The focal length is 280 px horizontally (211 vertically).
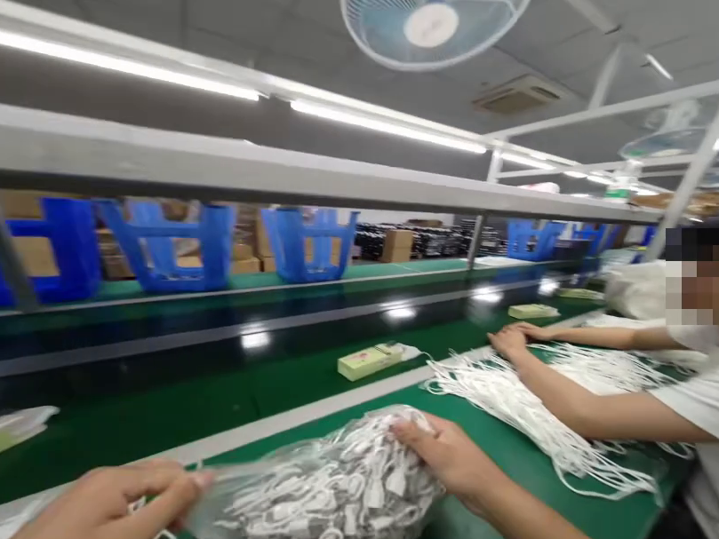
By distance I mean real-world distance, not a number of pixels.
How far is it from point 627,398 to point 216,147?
683mm

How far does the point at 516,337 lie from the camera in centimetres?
68.1

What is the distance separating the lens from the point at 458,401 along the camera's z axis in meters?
0.489

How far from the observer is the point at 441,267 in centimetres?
177.5

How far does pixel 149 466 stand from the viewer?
0.619 feet

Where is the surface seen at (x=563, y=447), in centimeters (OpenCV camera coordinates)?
(30.0, 34.7, 37.2)

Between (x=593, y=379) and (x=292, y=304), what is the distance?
3.945 feet

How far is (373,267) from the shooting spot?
5.178 feet

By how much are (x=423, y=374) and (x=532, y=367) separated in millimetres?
224

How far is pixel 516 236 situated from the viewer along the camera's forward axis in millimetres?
2697

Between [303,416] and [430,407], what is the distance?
228 millimetres

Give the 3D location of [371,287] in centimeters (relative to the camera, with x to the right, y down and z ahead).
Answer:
(6.7, 13.7, 151.5)

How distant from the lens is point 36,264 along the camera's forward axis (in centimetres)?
90.9

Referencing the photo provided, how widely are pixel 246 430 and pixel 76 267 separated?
1.051 meters

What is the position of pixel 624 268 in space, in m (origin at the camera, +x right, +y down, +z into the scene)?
(0.915, -0.004, 0.938)

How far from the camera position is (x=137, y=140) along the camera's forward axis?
27.2 cm

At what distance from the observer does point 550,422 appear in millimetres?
408

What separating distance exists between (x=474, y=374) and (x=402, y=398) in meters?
0.175
